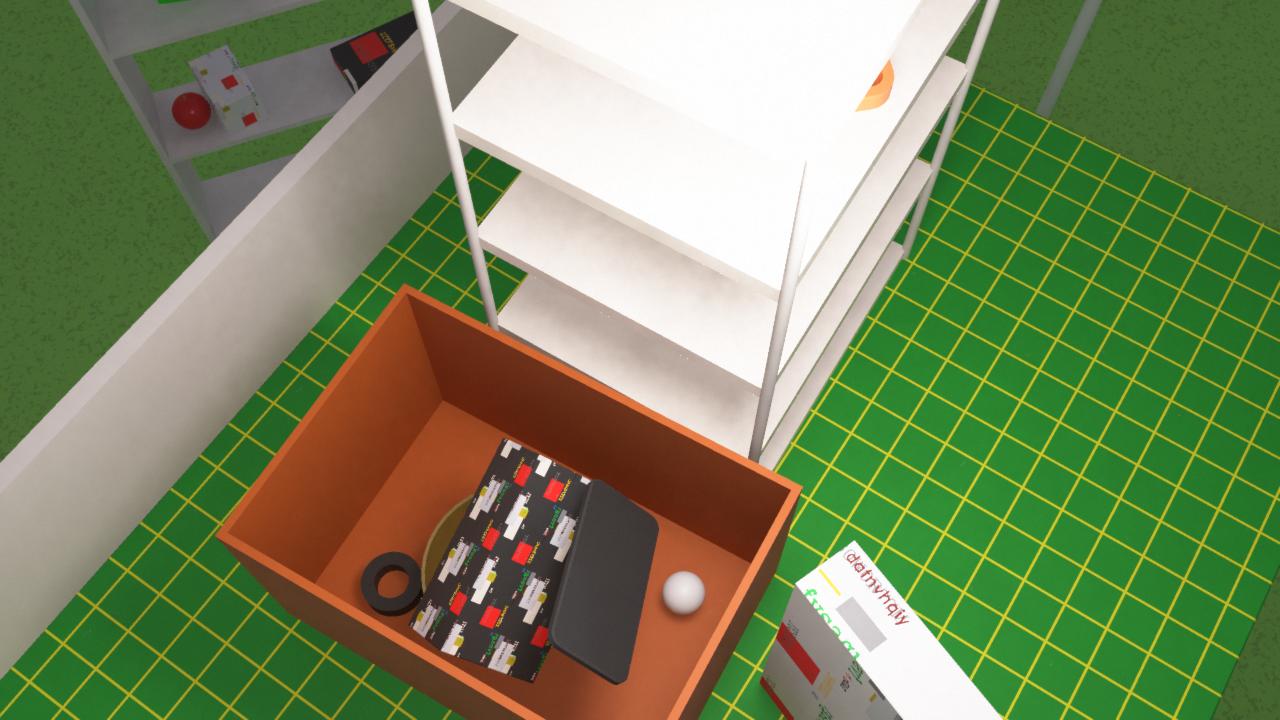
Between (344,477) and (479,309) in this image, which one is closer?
(344,477)

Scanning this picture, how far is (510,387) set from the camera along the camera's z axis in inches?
44.19

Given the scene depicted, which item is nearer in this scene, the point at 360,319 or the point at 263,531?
the point at 263,531

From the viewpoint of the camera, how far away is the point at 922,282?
4.331 ft

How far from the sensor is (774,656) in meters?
1.024

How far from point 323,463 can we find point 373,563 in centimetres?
13.8

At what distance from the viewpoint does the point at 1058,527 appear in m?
1.196

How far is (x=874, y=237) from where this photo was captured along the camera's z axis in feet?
3.791

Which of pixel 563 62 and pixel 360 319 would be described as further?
pixel 360 319

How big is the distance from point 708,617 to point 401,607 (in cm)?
28.3

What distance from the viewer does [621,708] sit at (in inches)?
44.02

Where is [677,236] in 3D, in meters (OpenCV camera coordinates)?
(0.025, -0.081, 0.814)

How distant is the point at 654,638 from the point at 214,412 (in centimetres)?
48.2

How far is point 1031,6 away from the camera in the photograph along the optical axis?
2.664 m

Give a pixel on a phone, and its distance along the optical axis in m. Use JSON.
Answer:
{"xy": [604, 583], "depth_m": 0.980}

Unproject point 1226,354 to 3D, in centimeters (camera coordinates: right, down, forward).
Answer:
(60.3, -0.6, 128.0)

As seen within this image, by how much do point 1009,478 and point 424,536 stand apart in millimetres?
572

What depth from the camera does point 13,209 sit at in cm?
244.0

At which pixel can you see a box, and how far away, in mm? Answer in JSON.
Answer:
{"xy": [504, 565], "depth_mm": 995}
